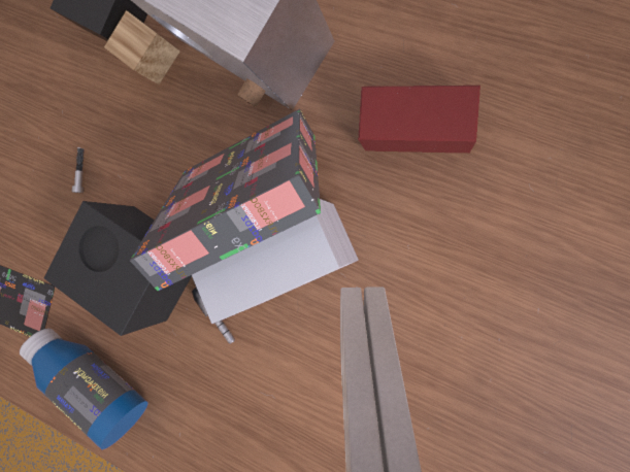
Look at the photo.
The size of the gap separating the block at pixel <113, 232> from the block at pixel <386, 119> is 6.2 inches.
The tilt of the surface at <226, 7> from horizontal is 0°.
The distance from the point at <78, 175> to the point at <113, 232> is 4.2 inches.
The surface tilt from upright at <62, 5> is 90°.
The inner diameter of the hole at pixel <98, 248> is 1.3 inches.
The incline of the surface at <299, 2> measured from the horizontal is 90°.
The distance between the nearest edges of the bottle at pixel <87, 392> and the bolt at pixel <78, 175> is 4.8 inches.
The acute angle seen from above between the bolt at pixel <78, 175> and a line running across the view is 85°.
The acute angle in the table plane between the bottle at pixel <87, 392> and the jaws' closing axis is 37°.
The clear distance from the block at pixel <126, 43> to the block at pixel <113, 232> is 4.2 inches.
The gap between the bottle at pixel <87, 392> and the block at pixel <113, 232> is 2.1 inches.
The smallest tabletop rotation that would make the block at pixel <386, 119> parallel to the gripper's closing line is 4°.
